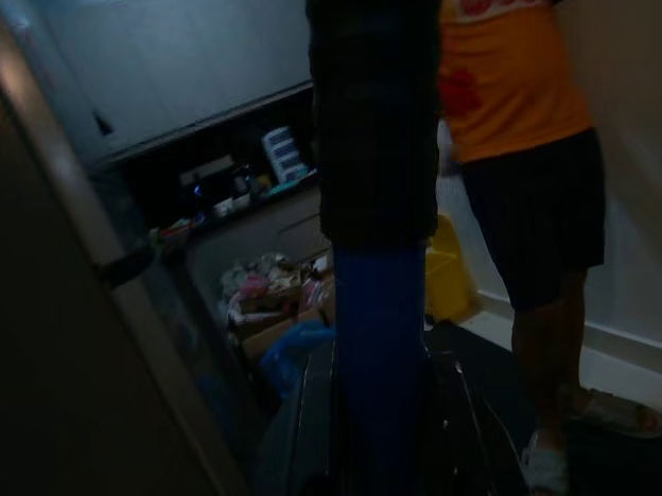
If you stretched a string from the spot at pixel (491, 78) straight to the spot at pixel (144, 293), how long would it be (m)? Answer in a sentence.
Measured in 3D, the distance from the spot at pixel (491, 78) to the spot at pixel (144, 293) is 0.763 m.
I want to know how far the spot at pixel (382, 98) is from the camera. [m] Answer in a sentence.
The distance from the camera to the spot at pixel (382, 98) is 0.064 m.
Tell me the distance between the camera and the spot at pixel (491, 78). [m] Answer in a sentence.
The spot at pixel (491, 78) has a depth from the camera of 0.809 m.
